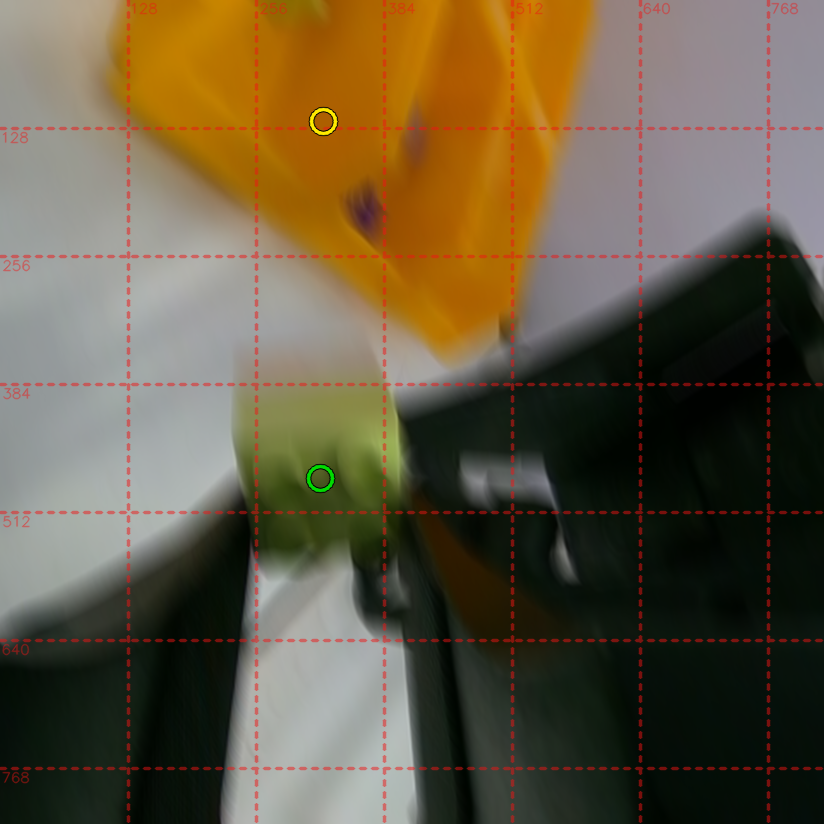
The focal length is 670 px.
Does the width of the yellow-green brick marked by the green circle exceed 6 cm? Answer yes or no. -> no
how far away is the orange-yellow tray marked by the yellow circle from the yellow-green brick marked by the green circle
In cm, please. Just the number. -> 27.5
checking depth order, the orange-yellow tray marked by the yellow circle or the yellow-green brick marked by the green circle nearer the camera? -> yellow-green brick
